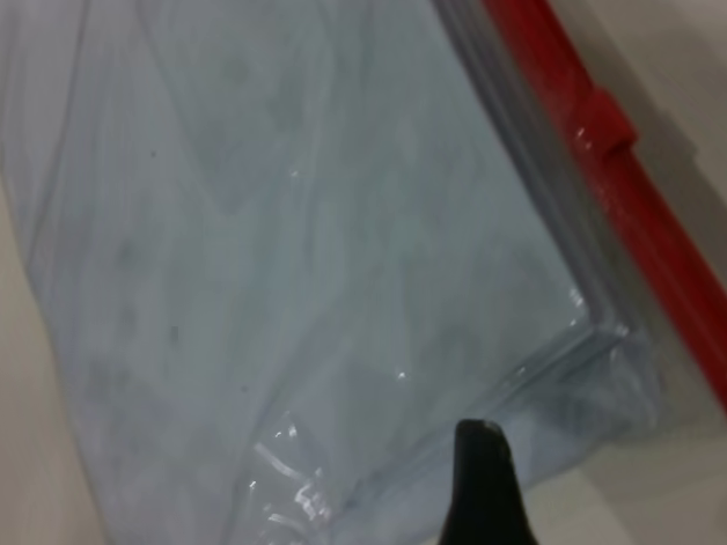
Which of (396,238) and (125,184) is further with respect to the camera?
(125,184)

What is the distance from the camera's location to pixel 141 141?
263 millimetres

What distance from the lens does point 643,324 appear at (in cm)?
15.7

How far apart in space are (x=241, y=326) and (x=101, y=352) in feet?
0.268

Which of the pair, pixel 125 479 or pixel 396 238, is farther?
pixel 125 479

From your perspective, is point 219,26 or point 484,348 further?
point 219,26

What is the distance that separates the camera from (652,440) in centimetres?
15.6

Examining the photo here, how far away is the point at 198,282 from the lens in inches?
9.63

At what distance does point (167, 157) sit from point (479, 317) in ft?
0.450

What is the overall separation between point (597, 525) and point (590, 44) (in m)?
0.110

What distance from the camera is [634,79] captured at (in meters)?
0.158

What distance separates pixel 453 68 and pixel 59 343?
8.21 inches

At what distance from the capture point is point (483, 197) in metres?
0.175

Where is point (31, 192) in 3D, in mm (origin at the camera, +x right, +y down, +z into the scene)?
(-146, -35, 312)

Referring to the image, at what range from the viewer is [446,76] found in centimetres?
18.2

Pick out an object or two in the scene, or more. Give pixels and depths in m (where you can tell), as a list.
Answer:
- zipper (595, 132)
- bag (284, 225): 0.218 m

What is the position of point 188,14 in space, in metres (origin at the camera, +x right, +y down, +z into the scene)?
(-0.061, -0.089, 0.246)

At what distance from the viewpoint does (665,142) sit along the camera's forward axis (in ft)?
0.504
